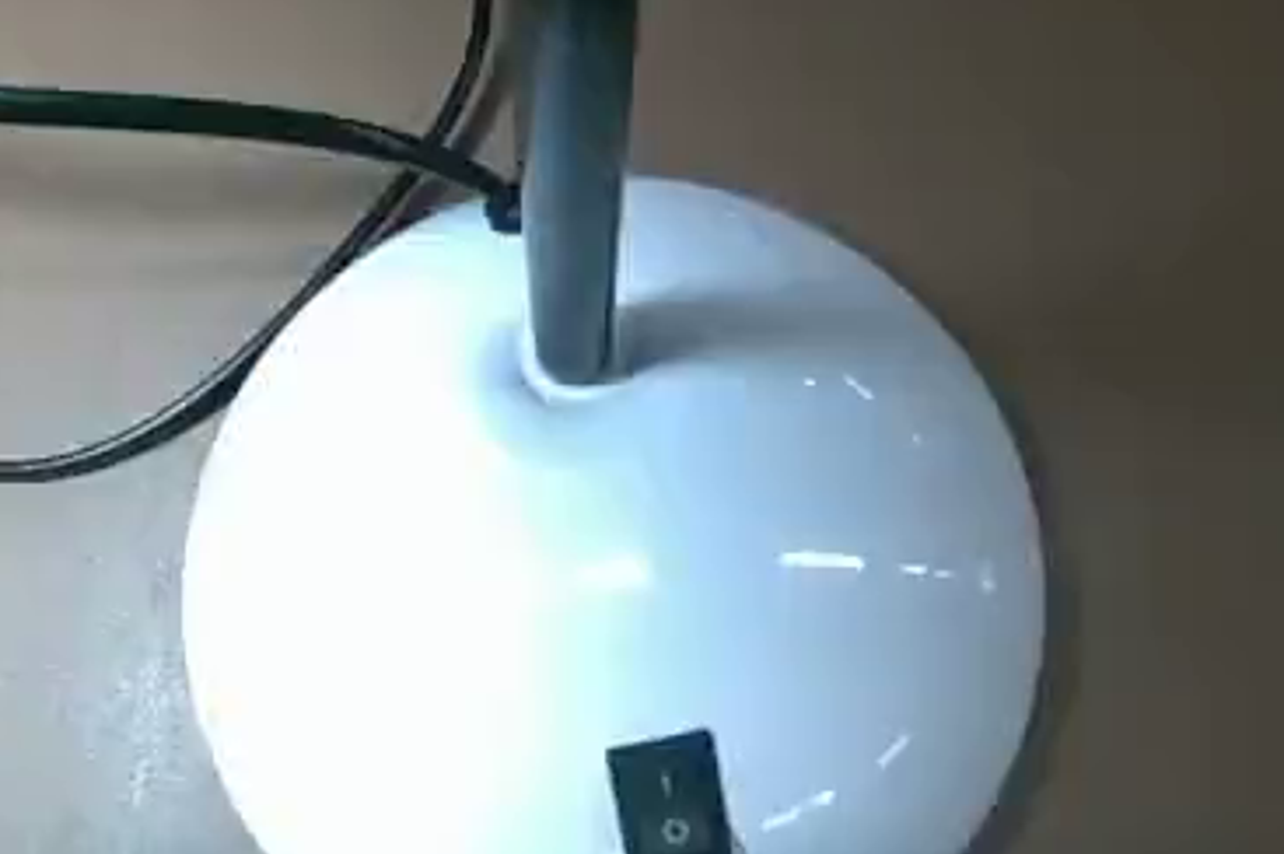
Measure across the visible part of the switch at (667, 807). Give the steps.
Physical size: about 1.5 cm
Edges: (616, 817), (722, 798)
Size in pixels = sqrt((722 - 616)^2 + (817 - 798)^2) = 108 px
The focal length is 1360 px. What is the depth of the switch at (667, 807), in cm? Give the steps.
Depth = focal length * physical size / size in pixels = 1360 * 1.5 / 108 = 18.9 cm
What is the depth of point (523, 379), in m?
0.220
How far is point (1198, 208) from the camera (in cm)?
24.6
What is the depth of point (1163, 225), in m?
0.245
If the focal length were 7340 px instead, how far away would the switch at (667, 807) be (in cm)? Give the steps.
Depth = focal length * physical size / size in pixels = 7340 * 1.5 / 108 = 101.9 cm
